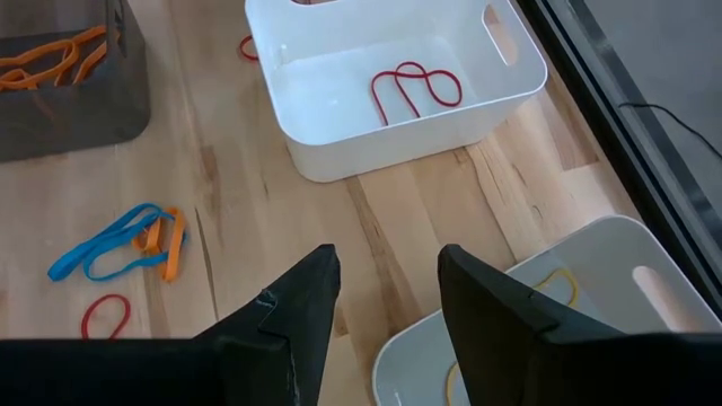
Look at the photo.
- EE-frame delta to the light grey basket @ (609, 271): Right: 165 mm, down: 81 mm and forward: 129 mm
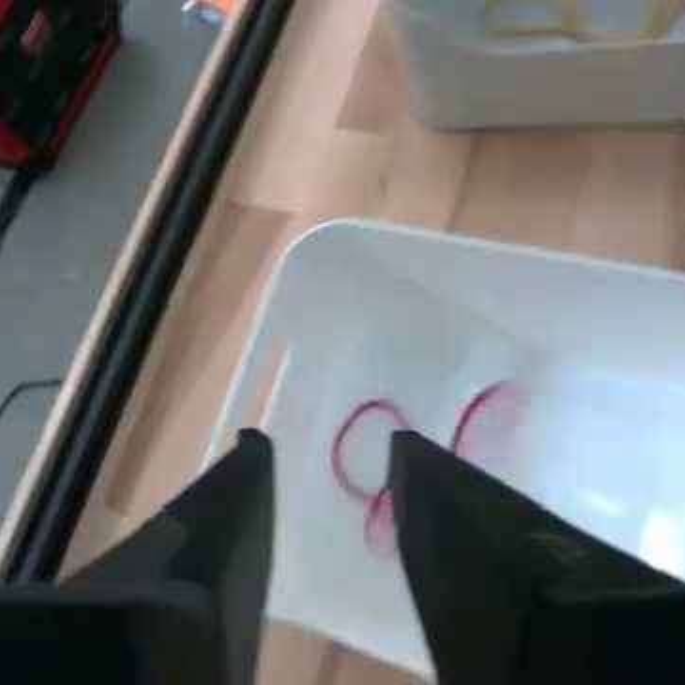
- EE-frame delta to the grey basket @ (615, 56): Right: 125 mm, up: 82 mm and forward: 174 mm
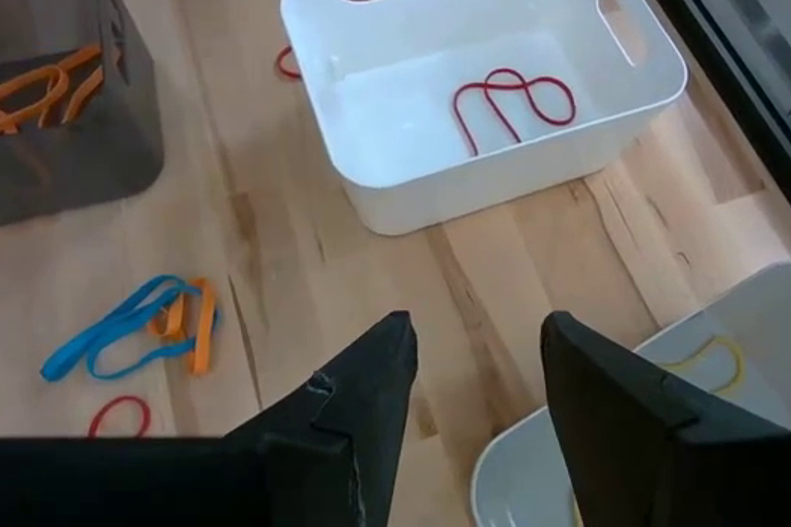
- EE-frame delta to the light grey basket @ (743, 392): Right: 163 mm, down: 117 mm and forward: 139 mm
